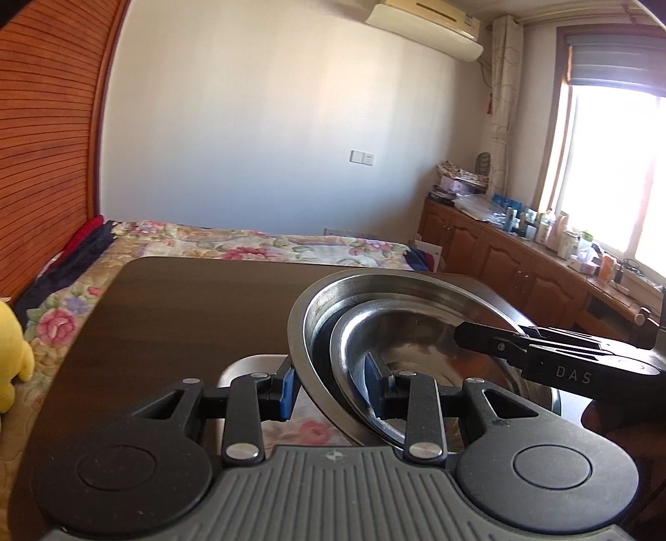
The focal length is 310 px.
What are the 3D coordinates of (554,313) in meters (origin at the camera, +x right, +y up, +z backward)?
(1.011, -0.115, -1.185)

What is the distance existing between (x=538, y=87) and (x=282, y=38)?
5.840 ft

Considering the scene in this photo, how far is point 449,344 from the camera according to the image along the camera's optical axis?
20.7 cm

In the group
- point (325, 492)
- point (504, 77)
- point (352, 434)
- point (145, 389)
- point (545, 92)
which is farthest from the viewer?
point (504, 77)

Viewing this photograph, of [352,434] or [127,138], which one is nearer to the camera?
[352,434]

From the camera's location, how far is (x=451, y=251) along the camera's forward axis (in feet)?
6.573

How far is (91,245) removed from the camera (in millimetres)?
824

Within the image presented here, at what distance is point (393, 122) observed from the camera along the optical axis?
6.507ft

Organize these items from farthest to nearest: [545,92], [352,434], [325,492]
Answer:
[545,92] > [352,434] > [325,492]

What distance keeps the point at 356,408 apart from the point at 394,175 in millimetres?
2281

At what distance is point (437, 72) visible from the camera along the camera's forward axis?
184.2cm

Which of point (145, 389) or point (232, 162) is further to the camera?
point (232, 162)

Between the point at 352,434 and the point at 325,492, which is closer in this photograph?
the point at 325,492

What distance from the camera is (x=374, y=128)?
1.971 metres

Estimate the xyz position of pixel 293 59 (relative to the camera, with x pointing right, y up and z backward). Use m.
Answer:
(-0.284, 1.511, -1.614)

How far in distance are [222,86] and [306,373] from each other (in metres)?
2.112

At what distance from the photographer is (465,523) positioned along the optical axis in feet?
0.125

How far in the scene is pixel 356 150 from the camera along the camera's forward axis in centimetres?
202.3

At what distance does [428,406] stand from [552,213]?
6.507ft

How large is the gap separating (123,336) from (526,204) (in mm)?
2219

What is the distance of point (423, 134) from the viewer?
2068 mm

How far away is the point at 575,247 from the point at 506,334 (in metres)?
1.610

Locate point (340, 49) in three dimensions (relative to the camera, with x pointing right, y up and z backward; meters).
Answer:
(0.023, 1.629, -1.643)
